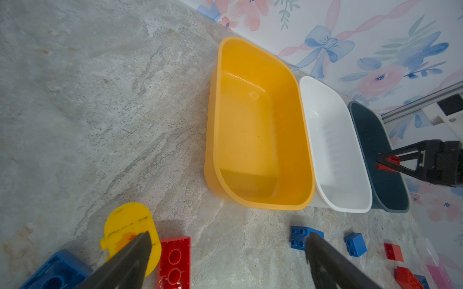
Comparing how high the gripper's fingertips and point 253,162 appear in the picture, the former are lower.
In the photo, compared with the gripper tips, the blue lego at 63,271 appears lower.
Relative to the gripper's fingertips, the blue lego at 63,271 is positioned 13 centimetres to the left, 5 centimetres down and 2 centimetres forward.
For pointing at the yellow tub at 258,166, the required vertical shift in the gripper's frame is down.
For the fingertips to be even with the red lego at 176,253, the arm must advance 5 centimetres.
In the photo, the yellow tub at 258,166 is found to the right of the gripper.
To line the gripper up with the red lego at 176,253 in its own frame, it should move 5 centimetres to the left and 8 centimetres down.
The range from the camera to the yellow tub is 28 centimetres.
